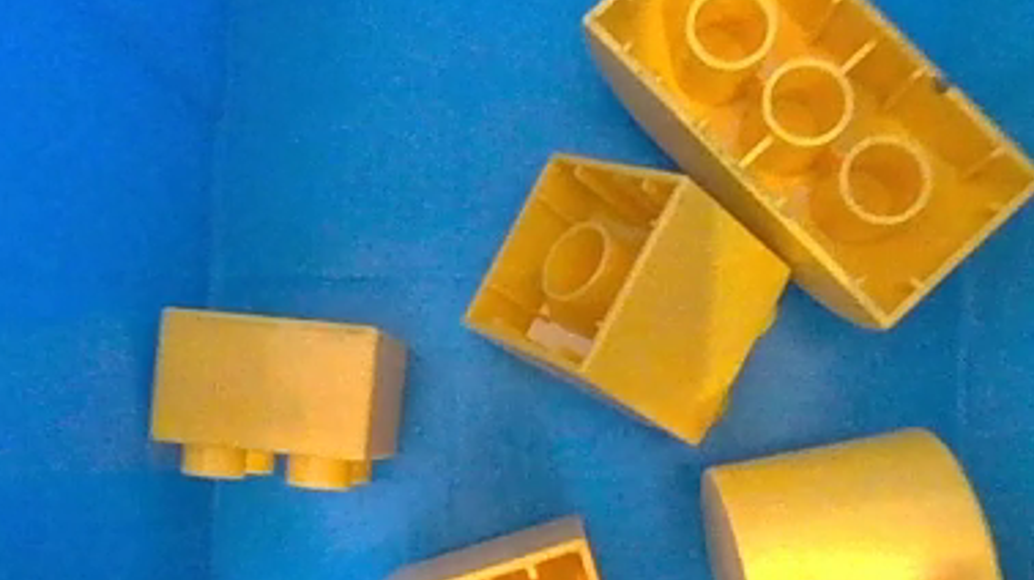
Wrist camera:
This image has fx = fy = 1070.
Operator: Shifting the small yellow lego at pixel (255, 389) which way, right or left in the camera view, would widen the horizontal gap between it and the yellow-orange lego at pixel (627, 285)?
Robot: left
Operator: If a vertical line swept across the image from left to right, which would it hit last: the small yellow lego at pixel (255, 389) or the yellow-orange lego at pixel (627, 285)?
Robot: the yellow-orange lego
